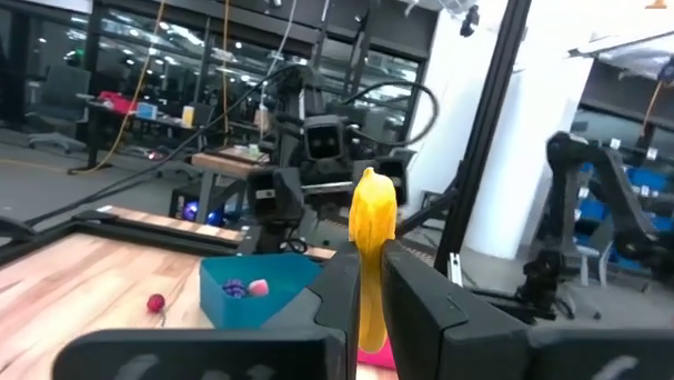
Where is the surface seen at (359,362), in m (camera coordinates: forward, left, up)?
(0.486, -0.030, -0.236)

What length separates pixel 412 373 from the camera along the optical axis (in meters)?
0.074

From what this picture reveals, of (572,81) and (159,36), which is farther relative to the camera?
(159,36)

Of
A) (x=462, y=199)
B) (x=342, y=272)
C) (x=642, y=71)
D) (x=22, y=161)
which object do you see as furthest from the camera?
(x=642, y=71)

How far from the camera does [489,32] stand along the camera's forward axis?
422.8cm

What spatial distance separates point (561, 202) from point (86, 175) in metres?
4.337

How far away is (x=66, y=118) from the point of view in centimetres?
402.1

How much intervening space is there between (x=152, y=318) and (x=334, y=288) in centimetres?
49.4

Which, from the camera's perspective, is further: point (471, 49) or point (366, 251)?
point (471, 49)

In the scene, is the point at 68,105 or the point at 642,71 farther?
the point at 642,71

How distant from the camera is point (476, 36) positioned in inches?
167.54

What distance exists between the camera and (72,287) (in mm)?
497

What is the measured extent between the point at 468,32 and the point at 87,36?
4.416 m

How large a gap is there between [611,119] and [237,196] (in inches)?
184.78

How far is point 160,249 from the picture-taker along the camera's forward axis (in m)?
0.686

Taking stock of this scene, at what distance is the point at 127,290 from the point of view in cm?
52.4

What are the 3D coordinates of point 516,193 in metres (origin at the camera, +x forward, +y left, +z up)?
(3.968, -1.985, -0.044)

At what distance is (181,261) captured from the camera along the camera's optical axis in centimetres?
65.5

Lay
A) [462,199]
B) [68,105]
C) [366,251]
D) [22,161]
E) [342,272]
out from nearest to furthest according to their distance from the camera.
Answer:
[342,272] → [366,251] → [462,199] → [22,161] → [68,105]

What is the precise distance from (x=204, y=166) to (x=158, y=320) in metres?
1.584

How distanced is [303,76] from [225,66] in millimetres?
4011

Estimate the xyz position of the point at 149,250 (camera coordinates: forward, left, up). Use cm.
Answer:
(66.9, 35.3, -11.4)

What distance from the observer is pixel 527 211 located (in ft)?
13.259
